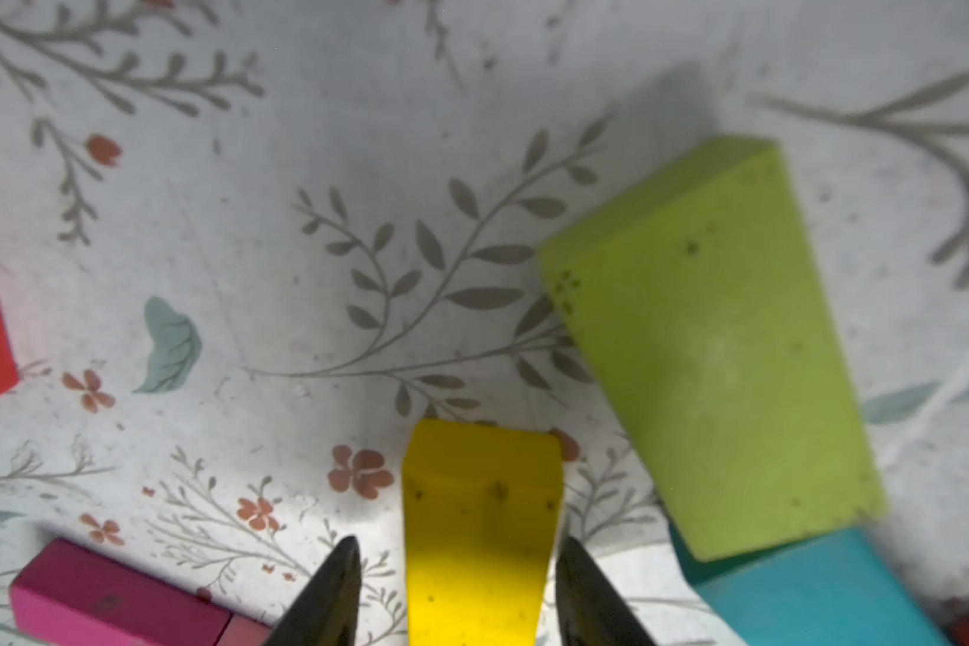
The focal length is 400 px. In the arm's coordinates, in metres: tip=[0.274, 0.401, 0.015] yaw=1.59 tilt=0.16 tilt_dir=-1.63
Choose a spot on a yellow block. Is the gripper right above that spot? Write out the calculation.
Yellow block: at (482, 523)
Going straight down, the gripper lands at: (465, 557)
Offset right in the picture ≈ 0.005 m
Offset up in the picture ≈ 0.025 m
Picture right, in the arm's axes = (cos(yaw), sin(yaw)) = (cos(1.59), sin(1.59)) = (-0.019, 1.000)
Picture up, in the arm's axes = (-sin(yaw), cos(yaw)) = (-1.000, -0.019)
Move = offset right × picture right + offset up × picture up = 0.005 × (-0.019, 1.000) + 0.025 × (-1.000, -0.019) = (-0.025, 0.005) m
New position = tip + move = (0.274, 0.401) + (-0.025, 0.005) = (0.249, 0.406) m
Length of the move = √((-0.025)² + 0.005²) = 0.025 m
Lined up (within 0.02 m)? 0.025 ≥ 0.02, so no
